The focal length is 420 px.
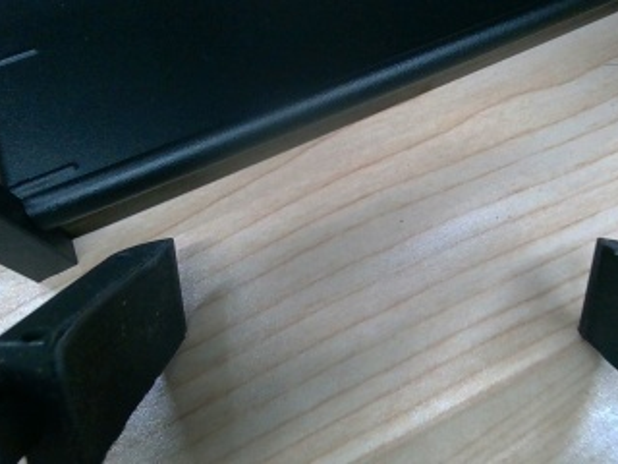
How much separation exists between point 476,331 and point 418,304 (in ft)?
0.071

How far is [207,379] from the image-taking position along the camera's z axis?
0.143 metres

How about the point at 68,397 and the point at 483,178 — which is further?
the point at 483,178

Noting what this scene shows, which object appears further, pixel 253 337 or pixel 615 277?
pixel 253 337

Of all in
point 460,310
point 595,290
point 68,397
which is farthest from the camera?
point 460,310

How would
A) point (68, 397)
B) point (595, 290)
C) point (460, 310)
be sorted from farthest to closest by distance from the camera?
point (460, 310)
point (595, 290)
point (68, 397)

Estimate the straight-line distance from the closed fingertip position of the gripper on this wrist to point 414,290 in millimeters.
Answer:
44

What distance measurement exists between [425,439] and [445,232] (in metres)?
0.072

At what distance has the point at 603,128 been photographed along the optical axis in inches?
6.64

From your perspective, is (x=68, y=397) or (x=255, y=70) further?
(x=255, y=70)

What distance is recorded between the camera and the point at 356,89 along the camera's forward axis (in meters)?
0.161

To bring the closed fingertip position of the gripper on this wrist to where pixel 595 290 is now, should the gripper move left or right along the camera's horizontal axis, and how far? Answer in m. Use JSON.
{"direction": "right", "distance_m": 0.059}

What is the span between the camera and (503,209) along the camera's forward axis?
0.519 ft

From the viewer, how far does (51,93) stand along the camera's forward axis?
172 mm

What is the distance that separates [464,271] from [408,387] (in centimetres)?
4.6

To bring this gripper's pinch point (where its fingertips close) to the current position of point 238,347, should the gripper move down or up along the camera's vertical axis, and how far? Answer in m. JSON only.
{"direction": "down", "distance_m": 0.032}

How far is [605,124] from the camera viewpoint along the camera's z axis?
169 millimetres

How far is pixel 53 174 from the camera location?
156 millimetres

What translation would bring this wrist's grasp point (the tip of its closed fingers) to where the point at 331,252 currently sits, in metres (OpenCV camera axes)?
(-0.010, 0.000, 0.045)

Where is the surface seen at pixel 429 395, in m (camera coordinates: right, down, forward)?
(0.040, 0.054, 0.135)

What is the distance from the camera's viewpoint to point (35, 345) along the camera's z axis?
0.073m

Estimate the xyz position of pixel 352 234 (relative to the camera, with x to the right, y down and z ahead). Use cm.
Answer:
(1.7, 0.1, 15.9)

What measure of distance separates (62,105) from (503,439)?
0.199m

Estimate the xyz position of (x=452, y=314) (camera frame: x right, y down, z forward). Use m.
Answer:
(0.051, 0.029, 0.145)

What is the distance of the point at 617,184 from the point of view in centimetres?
15.8

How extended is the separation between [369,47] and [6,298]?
0.545ft

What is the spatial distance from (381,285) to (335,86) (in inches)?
3.06
